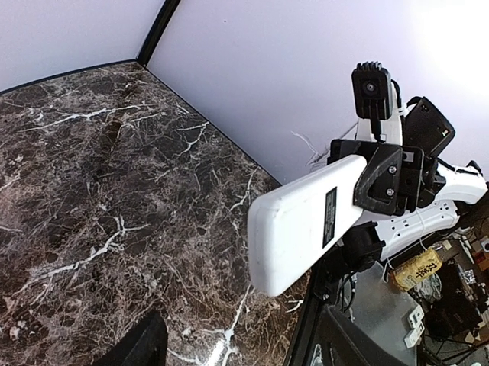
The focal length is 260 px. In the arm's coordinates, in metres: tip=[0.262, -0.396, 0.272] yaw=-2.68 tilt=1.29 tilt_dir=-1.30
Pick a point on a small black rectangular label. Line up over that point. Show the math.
Small black rectangular label: pixel (330, 215)
Going straight down, the gripper lands at: (123, 362)
Error right in the picture ≈ 0.052 m
Error up in the picture ≈ 0.066 m
Picture right, in the arm's axes = (cos(yaw), sin(yaw)) = (cos(-2.68), sin(-2.68)) = (-0.895, -0.445)
Picture up, in the arm's axes = (-sin(yaw), cos(yaw)) = (0.445, -0.895)
Move = error right × picture right + error up × picture up = 0.052 × (-0.895, -0.445) + 0.066 × (0.445, -0.895) = (-0.017, -0.082) m
New position = tip + move = (0.262, -0.396) + (-0.017, -0.082) = (0.245, -0.478) m
Length of the move = √((-0.017)² + (-0.082)²) = 0.084 m
Lined up to begin with (within 0.02 m)? 0.084 ≥ 0.02, so no
